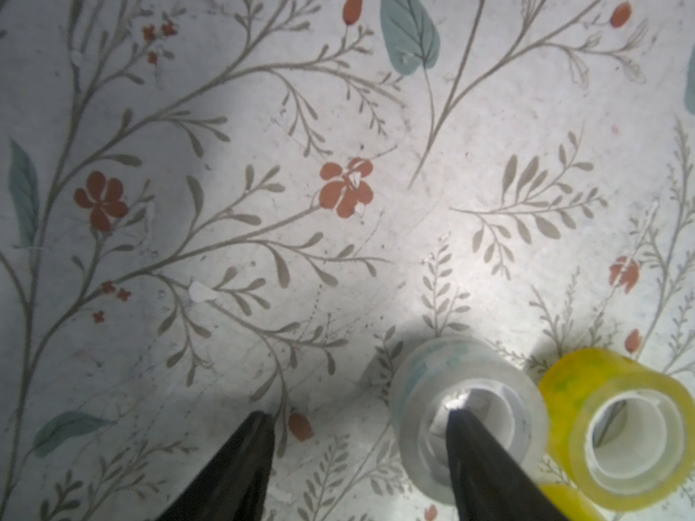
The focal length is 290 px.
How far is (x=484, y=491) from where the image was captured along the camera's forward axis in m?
0.068

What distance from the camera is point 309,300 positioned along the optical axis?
3.87 inches

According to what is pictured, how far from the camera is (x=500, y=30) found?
0.298ft

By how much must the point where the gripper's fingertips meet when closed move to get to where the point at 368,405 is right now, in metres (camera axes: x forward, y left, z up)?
(0.008, -0.005, 0.002)

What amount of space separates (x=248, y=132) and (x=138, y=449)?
10.6 cm

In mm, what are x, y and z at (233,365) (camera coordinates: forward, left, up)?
(100, 38, -33)

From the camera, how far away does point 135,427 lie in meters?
0.101

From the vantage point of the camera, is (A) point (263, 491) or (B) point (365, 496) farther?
(B) point (365, 496)

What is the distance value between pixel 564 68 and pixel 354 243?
8.7 centimetres

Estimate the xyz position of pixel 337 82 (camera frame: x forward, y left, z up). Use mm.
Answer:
(91, 3, 52)

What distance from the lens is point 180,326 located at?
0.097 meters

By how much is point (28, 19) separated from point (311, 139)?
84mm

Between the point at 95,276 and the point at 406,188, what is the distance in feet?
0.336

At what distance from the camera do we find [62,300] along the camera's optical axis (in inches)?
3.73

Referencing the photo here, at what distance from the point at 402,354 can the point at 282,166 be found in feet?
0.235

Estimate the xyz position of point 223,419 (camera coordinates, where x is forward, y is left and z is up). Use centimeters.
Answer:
(10.2, 4.3, -5.1)

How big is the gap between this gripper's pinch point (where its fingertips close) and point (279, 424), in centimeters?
2.8

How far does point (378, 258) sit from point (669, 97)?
0.365 feet

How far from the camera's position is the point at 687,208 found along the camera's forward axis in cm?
10.0

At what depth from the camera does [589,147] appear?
96 mm

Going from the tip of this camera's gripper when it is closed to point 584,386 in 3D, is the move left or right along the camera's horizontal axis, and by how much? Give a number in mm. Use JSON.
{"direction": "right", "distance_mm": 75}

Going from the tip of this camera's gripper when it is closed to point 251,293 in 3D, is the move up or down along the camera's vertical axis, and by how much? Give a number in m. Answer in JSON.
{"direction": "up", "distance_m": 0.040}

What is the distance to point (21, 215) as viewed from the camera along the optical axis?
0.091 metres
